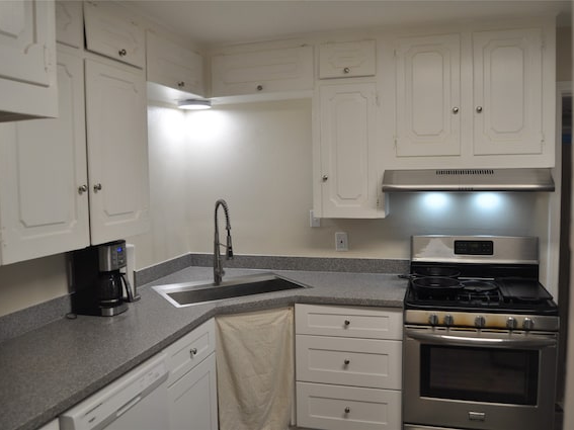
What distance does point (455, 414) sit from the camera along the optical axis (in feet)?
8.46

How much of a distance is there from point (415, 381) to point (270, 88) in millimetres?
1806

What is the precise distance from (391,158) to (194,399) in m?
1.63

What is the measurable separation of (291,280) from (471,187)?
1.16 metres

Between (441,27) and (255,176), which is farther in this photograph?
(255,176)

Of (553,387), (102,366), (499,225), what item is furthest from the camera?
(499,225)

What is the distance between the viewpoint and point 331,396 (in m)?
2.79

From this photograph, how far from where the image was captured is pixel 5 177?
1.70 m

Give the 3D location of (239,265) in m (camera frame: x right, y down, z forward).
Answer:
(-0.32, 0.34, 3.46)

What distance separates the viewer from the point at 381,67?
9.37ft

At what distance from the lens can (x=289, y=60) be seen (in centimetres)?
299

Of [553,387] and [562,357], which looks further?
[562,357]

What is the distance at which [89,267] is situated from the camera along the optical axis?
7.69 ft

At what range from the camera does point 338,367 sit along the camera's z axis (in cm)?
276

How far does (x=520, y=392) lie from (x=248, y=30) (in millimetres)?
2356

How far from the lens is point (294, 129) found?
3305 millimetres

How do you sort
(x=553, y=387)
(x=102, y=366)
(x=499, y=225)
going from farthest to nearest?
(x=499, y=225)
(x=553, y=387)
(x=102, y=366)

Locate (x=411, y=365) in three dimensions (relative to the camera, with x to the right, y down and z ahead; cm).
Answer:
(63, 76, 259)

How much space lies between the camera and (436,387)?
260 centimetres

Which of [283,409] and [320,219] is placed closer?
[283,409]

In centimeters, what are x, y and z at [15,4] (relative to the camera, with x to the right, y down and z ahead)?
(-74, -57, 140)

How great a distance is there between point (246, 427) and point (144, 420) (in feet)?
3.36

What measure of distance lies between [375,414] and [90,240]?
1702 mm
